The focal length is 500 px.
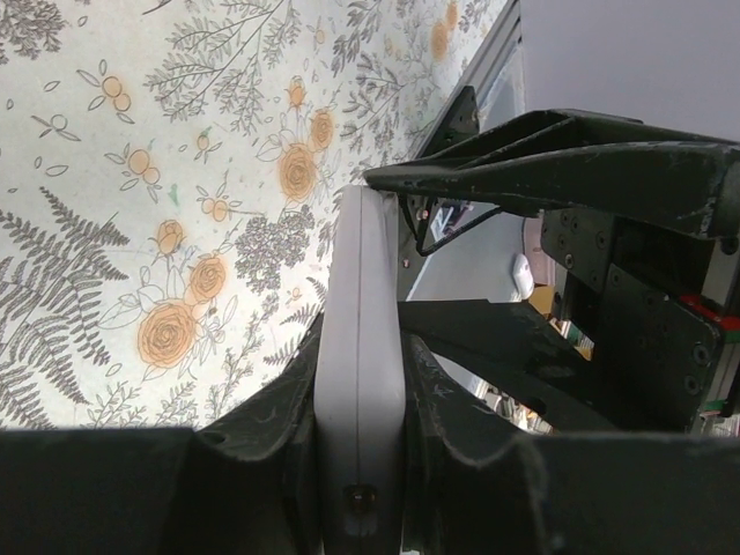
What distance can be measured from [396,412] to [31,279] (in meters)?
0.208

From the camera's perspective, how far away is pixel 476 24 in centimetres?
59.1

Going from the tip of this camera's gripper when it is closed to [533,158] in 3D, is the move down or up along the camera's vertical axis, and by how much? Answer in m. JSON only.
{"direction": "up", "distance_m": 0.057}

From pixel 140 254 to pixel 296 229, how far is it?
130mm

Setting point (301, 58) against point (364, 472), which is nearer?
point (364, 472)

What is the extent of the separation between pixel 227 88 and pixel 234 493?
290 millimetres

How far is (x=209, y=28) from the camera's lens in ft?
0.910

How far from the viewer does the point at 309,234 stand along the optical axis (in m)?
0.389

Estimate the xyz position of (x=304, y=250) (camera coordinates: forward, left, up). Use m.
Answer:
(0.387, 0.050, 0.021)

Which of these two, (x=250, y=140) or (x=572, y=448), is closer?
(x=572, y=448)

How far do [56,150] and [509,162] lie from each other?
0.194 metres

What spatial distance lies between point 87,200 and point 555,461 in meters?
0.255

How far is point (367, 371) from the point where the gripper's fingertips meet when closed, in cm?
5.9

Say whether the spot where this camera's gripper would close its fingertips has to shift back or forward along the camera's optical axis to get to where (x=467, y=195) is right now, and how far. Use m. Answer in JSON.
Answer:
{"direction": "forward", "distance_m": 0.019}

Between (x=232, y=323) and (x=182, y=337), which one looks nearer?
(x=182, y=337)

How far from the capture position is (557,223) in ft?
0.679

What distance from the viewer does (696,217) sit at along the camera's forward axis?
118 mm

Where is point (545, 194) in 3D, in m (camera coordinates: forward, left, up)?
(0.152, -0.054, 0.025)

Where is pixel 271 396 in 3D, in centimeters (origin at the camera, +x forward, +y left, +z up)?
(9.4, 1.9, -2.2)

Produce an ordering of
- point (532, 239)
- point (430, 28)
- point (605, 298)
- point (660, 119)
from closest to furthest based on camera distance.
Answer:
point (605, 298) < point (430, 28) < point (660, 119) < point (532, 239)

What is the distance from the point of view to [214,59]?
0.932 feet

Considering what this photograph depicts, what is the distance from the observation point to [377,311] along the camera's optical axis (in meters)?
0.108

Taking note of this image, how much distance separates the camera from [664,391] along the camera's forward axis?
5.93 inches

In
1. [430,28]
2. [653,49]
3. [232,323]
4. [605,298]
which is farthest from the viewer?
[653,49]

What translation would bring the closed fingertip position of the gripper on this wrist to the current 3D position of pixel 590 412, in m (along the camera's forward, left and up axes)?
(0.012, -0.072, -0.024)

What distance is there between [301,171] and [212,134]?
85mm

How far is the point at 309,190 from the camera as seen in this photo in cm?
37.9
